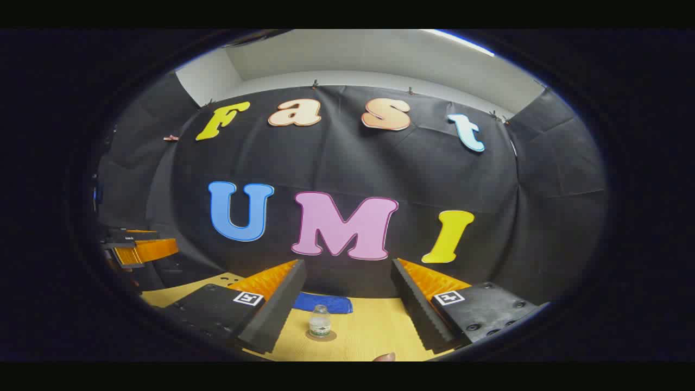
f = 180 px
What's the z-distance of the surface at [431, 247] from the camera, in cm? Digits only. 68.5
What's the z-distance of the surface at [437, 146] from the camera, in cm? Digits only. 67.8
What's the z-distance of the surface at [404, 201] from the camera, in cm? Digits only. 67.9
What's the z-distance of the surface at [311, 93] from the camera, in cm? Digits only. 72.6
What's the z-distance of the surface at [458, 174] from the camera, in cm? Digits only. 67.7
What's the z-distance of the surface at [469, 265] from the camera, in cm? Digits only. 69.0
